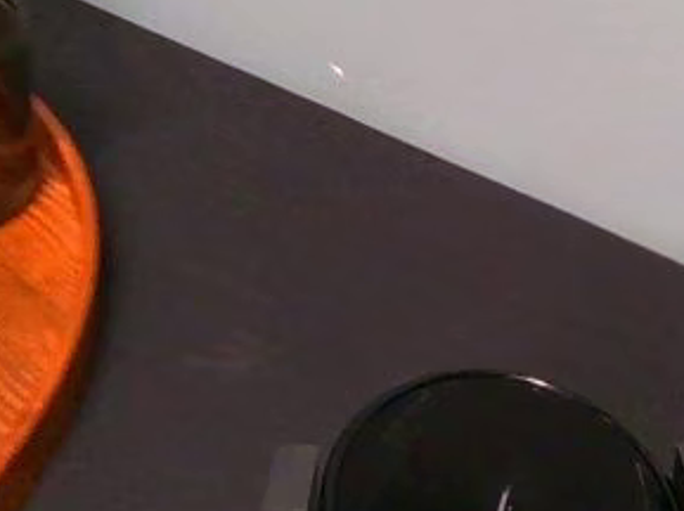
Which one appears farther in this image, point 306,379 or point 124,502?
point 306,379

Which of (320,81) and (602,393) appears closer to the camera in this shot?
(602,393)

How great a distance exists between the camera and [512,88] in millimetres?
348

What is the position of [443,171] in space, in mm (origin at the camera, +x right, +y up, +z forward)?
(41, 34, 370)

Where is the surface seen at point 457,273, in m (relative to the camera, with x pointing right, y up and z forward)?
(0.040, -0.006, 0.320)

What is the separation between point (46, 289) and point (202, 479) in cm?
8.2

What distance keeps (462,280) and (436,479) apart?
127 mm

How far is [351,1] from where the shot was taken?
37.1 centimetres

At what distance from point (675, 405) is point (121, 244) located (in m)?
0.184

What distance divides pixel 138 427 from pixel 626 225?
0.195 m

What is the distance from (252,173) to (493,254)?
95 mm

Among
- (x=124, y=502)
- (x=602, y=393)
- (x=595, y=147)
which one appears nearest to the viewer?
(x=124, y=502)

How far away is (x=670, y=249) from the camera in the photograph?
344 mm

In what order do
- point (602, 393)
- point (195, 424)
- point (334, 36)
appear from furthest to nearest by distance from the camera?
point (334, 36), point (602, 393), point (195, 424)

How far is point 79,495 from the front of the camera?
9.46 inches

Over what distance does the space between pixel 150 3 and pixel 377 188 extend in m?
0.156

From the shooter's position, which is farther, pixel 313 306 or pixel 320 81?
pixel 320 81

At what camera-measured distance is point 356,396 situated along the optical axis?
0.895ft

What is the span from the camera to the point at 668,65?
1.014 ft

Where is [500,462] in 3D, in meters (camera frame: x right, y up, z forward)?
(0.034, -0.044, 0.197)

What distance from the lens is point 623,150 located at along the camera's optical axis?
33.5 centimetres

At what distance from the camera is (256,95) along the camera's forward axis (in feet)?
1.310

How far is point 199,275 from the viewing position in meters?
0.307
